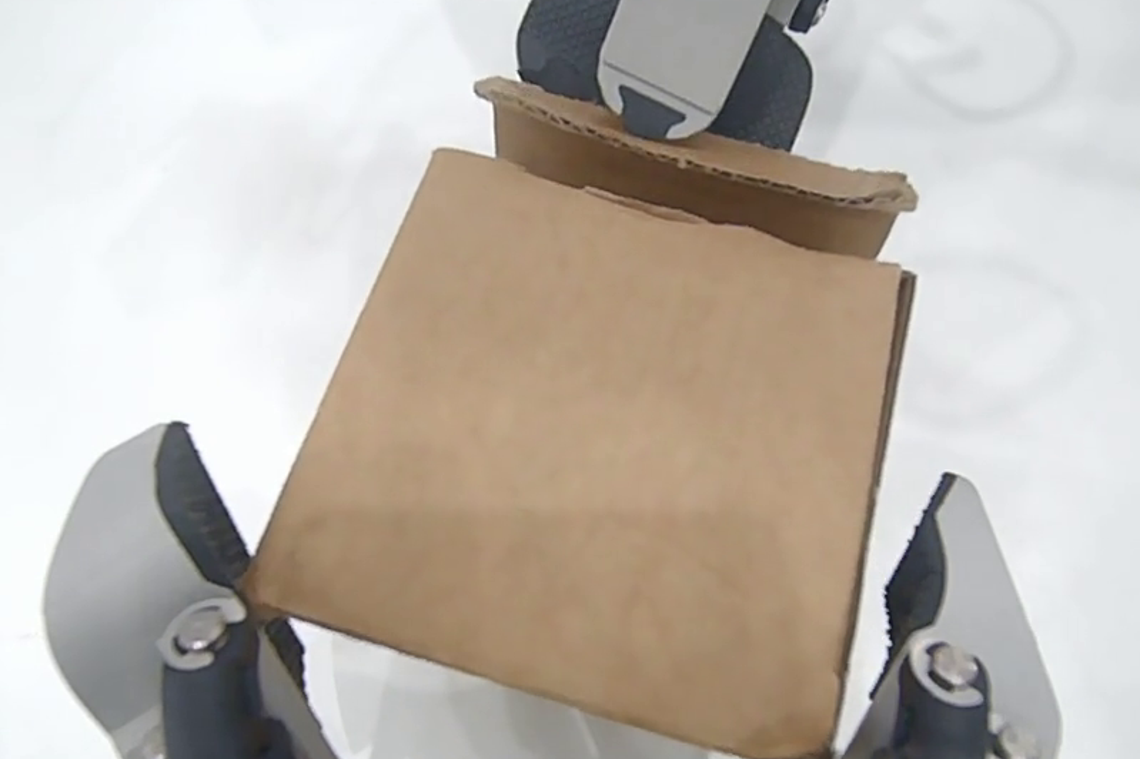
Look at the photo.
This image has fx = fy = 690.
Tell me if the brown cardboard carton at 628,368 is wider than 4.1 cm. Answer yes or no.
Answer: yes
